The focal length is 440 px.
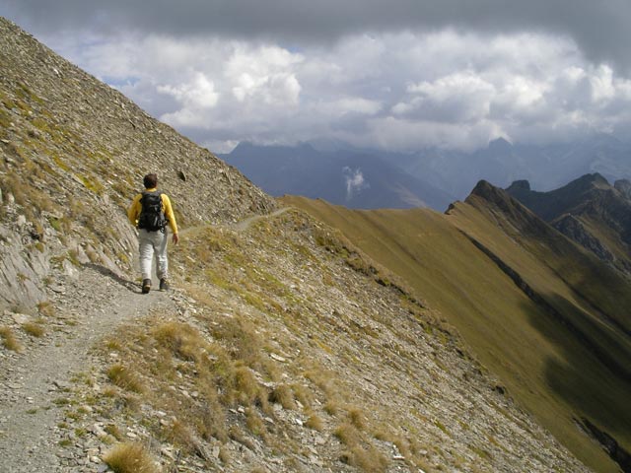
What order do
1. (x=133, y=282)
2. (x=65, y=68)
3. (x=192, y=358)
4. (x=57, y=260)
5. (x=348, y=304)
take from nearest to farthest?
(x=192, y=358) < (x=57, y=260) < (x=133, y=282) < (x=348, y=304) < (x=65, y=68)

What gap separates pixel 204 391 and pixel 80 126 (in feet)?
107

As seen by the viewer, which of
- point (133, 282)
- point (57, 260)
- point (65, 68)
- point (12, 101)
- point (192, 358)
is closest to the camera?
point (192, 358)

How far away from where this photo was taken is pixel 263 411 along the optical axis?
13.2 metres

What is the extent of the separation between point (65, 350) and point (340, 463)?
8.41 metres

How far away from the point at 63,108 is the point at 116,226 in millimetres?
22484

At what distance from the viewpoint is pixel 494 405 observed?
49500 millimetres

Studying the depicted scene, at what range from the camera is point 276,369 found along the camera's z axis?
1602 cm

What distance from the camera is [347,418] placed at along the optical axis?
16.2 metres

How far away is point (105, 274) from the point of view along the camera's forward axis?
17.1 m

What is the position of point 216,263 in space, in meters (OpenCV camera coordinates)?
(-6.45, 1.77, 28.81)

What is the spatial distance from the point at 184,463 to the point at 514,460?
1305 inches

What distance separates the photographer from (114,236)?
20.8 m

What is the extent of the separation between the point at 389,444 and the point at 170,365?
30.4 ft

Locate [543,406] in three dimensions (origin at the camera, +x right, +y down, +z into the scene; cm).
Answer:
(4101, 3056, 7950)

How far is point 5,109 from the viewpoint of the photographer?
26625 mm

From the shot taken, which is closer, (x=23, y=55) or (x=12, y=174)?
(x=12, y=174)

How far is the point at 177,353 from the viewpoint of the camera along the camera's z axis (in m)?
13.1

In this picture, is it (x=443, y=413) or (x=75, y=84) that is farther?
(x=75, y=84)

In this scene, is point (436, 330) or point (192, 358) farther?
point (436, 330)

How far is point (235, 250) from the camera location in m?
34.0

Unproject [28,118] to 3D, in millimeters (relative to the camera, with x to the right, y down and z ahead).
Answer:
(-18858, -7731, 29031)

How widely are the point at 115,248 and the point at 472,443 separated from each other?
25.0 m
